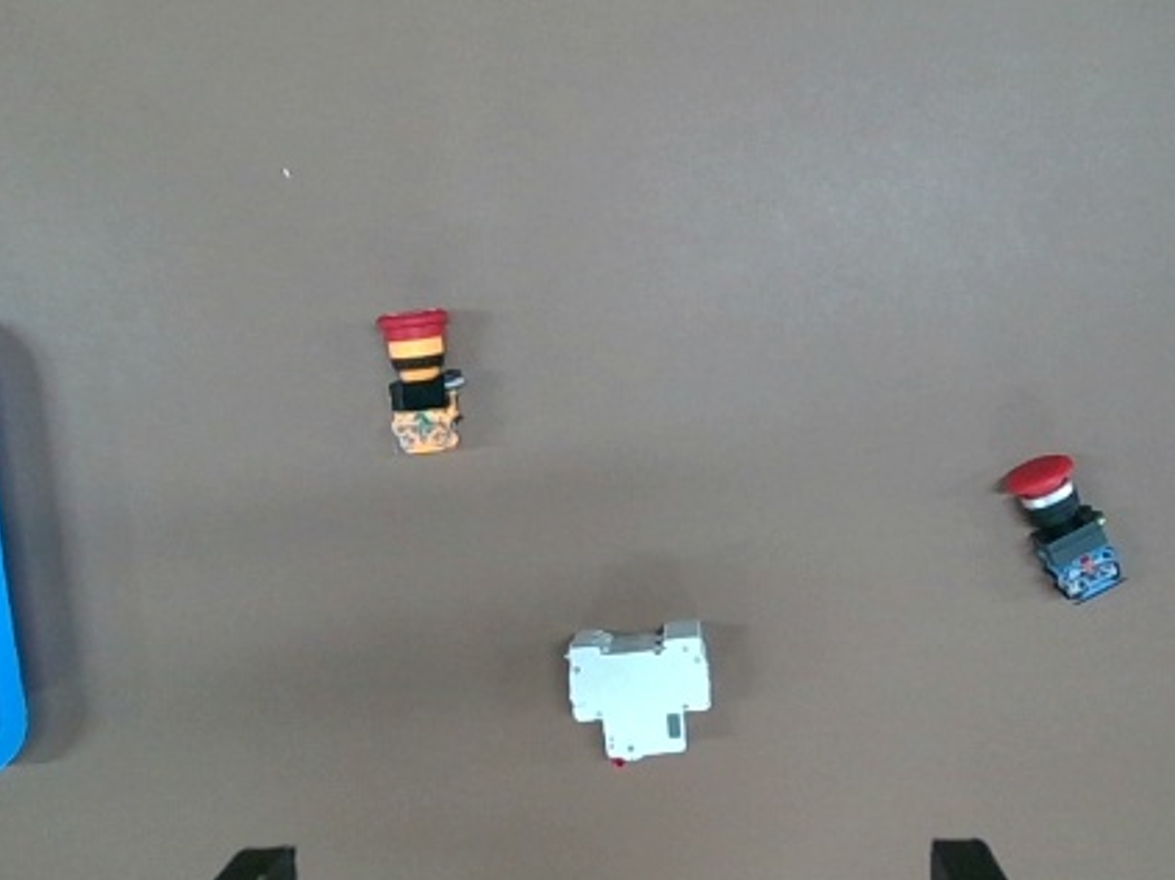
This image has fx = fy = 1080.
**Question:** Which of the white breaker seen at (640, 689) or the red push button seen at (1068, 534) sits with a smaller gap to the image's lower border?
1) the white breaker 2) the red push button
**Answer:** 1

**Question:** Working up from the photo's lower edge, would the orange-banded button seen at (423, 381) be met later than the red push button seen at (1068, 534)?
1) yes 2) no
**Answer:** 1

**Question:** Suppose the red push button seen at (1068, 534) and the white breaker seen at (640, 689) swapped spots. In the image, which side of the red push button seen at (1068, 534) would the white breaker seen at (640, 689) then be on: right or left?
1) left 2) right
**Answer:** 2

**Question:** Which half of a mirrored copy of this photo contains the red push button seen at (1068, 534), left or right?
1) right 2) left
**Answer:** 2

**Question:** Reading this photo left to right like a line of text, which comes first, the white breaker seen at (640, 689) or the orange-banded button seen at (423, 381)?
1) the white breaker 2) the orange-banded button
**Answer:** 2

